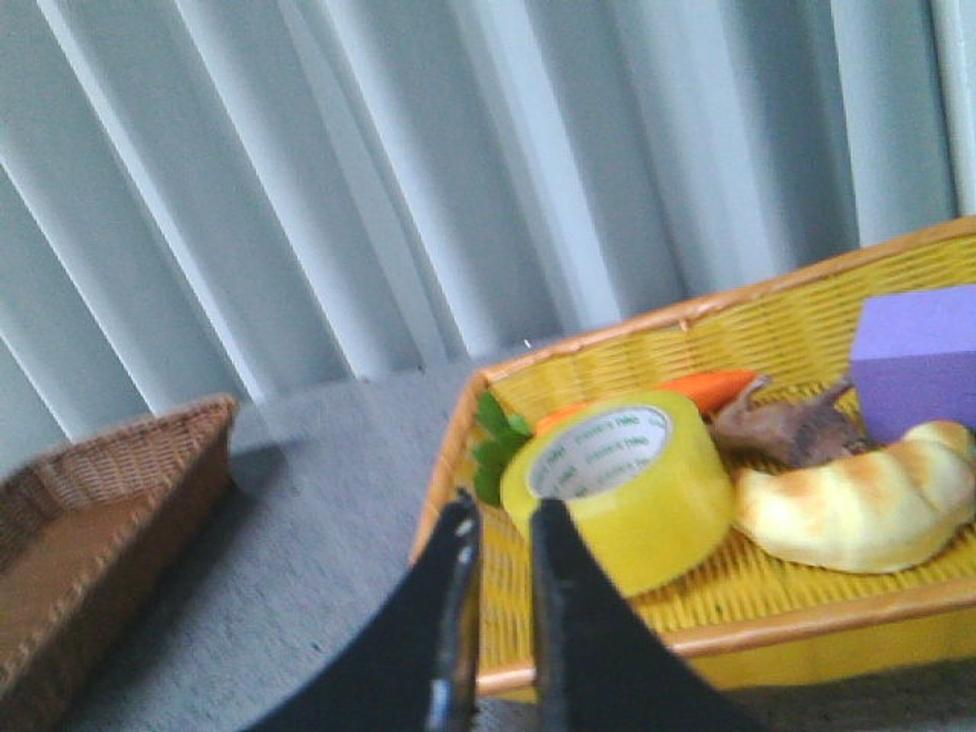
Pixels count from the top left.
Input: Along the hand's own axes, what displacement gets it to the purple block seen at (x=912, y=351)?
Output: It's 20.6 cm right, 5.8 cm down and 24.0 cm forward.
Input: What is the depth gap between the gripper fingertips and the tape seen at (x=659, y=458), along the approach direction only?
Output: 21.6 cm forward.
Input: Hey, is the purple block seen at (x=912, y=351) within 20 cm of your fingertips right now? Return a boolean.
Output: False
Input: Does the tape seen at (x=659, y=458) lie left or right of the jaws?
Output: Easy: right.
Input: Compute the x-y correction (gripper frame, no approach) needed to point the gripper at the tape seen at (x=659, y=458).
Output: The sideways and vertical offset from the gripper's axis to the tape seen at (x=659, y=458) is 8.1 cm right and 10.3 cm down.
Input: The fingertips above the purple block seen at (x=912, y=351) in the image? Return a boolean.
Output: False.
